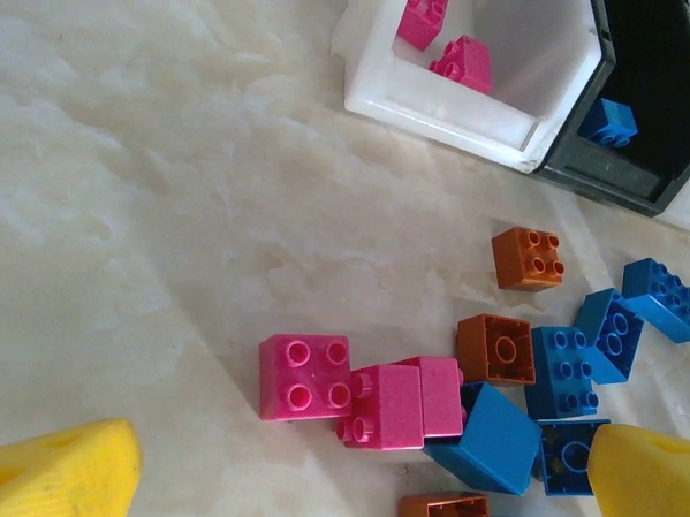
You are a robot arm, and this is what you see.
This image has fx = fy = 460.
1. To extend this photo's scene beyond the gripper, continuing away from the blue brick near x=492, y=457, should I add canvas on the left or right edge?
1: right 2: left
2
2. Would the magenta-pink brick near x=421, y=20 need a longer hook than the pink brick near x=305, y=369 to pull it in to the camera?
1: no 2: yes
2
3. Which statement about distance from the camera is true: the magenta-pink brick near x=421, y=20 is nearer or the pink brick near x=305, y=369 is nearer?
1: the pink brick is nearer 2: the magenta-pink brick is nearer
1
4. To push the blue brick near x=492, y=457 away from the pink brick near x=305, y=369, should I put my hand on the right or left side of the blue brick near x=492, y=457, as seen from the camera?
1: right 2: left
2
5. Turn the image upside down: which of the pink brick near x=305, y=369 or the magenta-pink brick near x=421, y=20 would now appear higher?
1: the pink brick 2: the magenta-pink brick
1
6. To carry something from the pink brick near x=305, y=369 over to the magenta-pink brick near x=421, y=20, which direction in the camera image does the arm travel, right or left?
1: left 2: right
2
